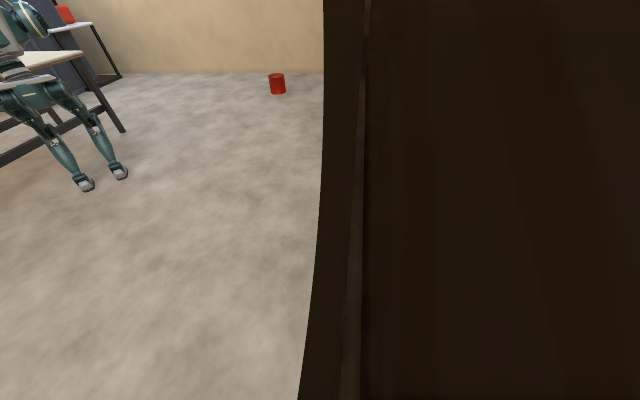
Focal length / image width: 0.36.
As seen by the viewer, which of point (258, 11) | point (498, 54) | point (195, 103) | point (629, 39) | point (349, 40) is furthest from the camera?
point (258, 11)

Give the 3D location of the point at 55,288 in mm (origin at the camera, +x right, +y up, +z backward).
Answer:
(-1488, -498, -1382)

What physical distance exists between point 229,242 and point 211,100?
8.638 feet

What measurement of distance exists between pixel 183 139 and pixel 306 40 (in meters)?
2.536

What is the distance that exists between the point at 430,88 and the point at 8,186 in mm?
3363

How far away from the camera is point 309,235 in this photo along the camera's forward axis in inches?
62.27

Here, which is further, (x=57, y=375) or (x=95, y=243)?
(x=95, y=243)

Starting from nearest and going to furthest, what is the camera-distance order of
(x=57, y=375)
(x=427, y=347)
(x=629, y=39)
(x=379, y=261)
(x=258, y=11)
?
(x=629, y=39), (x=427, y=347), (x=379, y=261), (x=57, y=375), (x=258, y=11)

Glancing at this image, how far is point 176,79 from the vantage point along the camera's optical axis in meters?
4.190

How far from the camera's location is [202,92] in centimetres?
365.6

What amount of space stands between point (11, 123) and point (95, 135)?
4.194 ft

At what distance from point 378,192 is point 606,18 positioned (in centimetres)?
68.4

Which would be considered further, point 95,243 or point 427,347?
point 95,243

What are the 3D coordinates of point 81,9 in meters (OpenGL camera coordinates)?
(-3.859, 3.082, -3.974)

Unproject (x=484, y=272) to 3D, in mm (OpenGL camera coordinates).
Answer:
(94, -42, -141)

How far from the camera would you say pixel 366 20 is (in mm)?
3554

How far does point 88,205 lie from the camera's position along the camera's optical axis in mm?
1891

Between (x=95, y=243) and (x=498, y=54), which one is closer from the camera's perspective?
(x=498, y=54)

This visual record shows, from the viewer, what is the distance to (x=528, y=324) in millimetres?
104

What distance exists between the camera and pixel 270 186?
1.965 meters

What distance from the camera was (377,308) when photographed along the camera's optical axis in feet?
1.979

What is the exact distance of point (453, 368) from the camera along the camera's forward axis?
0.172 metres

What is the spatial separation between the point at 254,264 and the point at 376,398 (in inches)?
41.23
